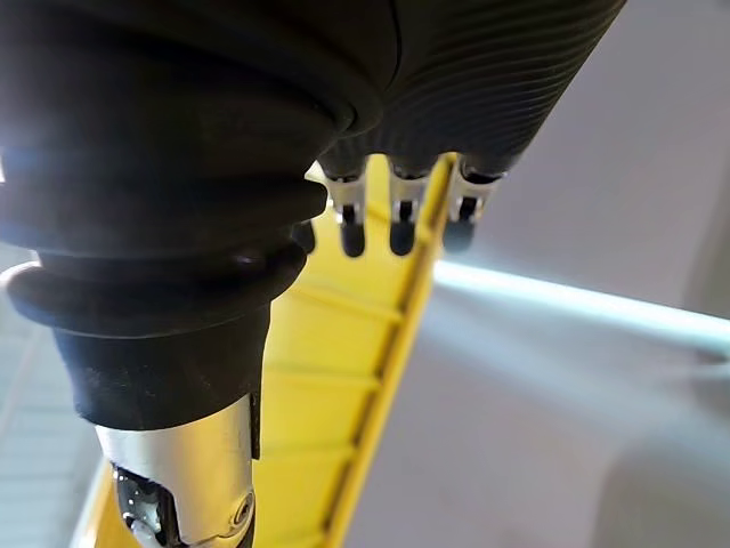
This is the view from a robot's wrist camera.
Question: How far back from the lens is the point at (504,82)? Use cm.
Answer: 7.3 cm

Question: What depth would a depth sensor at the camera report for the point at (557,82)? Use cm.
Answer: 7.6 cm

Question: what is distance between the point at (557,82) and the point at (504,82)
Use cm.
Answer: 1.3 cm

Question: how far apart the point at (179,340) and the point at (248,418)
Use cm.
Answer: 3.5 cm

Question: Depth reading at the point at (248,418)? Use cm.
Answer: 9.3 cm

Question: Estimate the distance between the camera and the point at (175,432). Use cm.
Answer: 8.1 cm

Question: How far does the point at (128,476) lie from the point of view of this shot? Use cm.
Answer: 8.6 cm

Question: Work out how far the point at (128,476) is from the point at (80,356). Use cm.
Answer: 3.7 cm

